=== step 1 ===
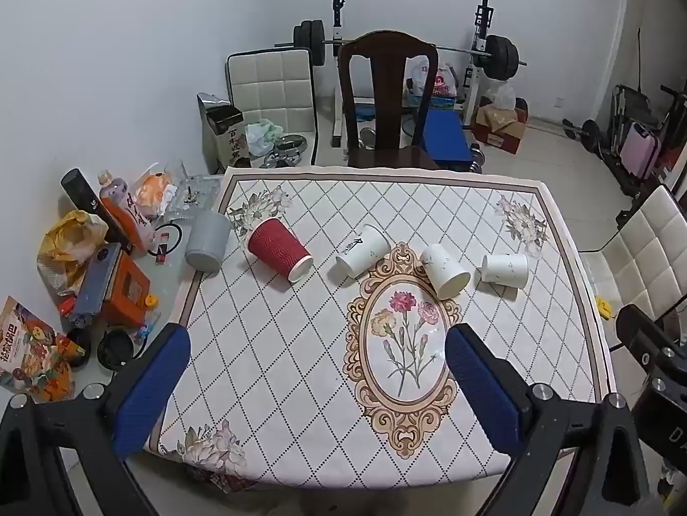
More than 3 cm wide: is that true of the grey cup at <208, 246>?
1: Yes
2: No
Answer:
1
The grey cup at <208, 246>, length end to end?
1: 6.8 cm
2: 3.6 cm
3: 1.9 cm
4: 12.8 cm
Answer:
4
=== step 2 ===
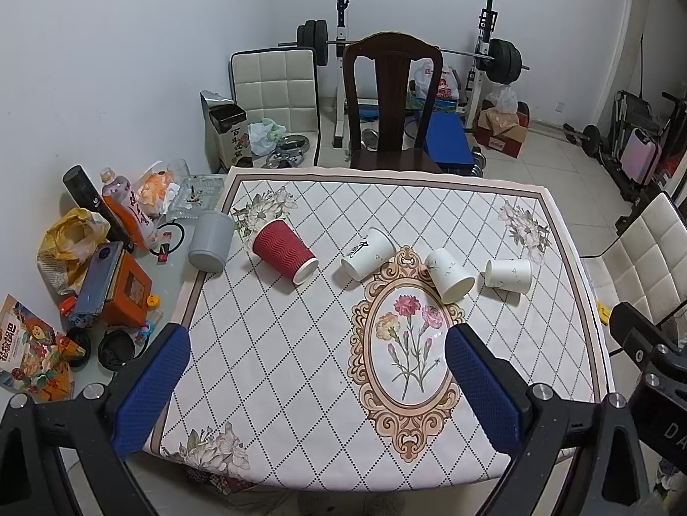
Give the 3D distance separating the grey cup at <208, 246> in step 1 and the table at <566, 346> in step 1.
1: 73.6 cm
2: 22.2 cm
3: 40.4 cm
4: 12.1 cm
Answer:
1
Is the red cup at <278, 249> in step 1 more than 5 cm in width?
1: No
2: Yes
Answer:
2
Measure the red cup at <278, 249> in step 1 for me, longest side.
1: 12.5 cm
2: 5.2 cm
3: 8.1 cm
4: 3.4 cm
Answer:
1
